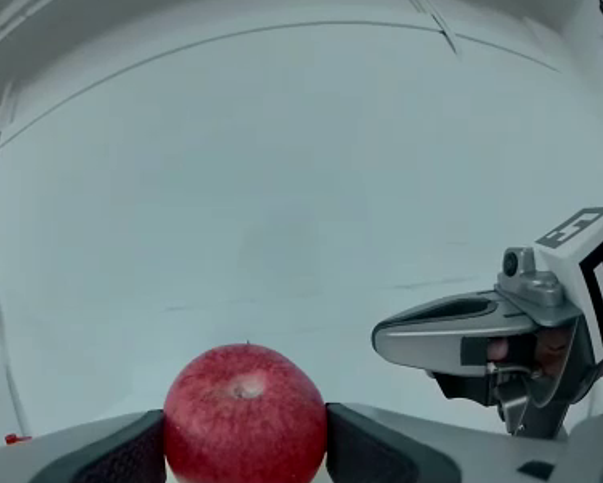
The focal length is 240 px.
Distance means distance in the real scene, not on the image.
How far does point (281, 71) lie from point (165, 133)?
49.1 cm

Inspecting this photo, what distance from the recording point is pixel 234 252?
74.1 centimetres

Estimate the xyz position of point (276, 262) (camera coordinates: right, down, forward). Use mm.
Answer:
(-75, 63, 744)

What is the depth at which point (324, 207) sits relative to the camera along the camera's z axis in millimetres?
786

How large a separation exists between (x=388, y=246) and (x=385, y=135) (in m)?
0.38

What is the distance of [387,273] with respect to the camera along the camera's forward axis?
0.76 m

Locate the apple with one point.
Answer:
(247, 430)

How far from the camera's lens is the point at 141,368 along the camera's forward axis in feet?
2.10

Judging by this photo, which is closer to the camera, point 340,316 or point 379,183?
point 340,316

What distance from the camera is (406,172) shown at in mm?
831

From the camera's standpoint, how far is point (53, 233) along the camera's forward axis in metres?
0.71

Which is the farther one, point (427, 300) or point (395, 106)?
point (395, 106)

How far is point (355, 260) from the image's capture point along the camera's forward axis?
763 mm

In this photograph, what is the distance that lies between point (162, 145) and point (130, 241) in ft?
1.25

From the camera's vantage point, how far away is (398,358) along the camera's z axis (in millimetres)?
158

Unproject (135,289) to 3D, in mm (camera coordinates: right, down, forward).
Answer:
(-568, 149, 694)

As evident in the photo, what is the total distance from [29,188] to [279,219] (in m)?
1.25
